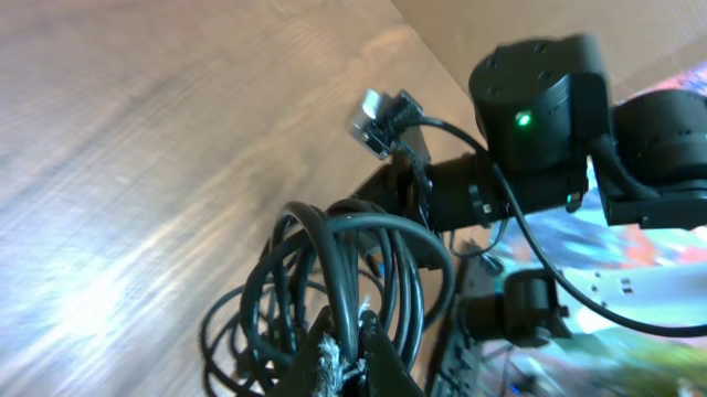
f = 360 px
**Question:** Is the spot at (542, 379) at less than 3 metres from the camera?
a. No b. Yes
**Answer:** b

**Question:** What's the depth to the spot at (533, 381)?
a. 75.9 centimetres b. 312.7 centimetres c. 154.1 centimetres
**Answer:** c

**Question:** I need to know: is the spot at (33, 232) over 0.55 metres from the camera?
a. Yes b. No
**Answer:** b

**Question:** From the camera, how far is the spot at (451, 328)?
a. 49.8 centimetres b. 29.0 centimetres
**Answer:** a

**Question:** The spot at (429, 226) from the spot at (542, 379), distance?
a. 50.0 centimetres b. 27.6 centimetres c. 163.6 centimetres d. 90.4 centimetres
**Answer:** c

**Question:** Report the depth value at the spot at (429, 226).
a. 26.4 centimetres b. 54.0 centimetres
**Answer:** a

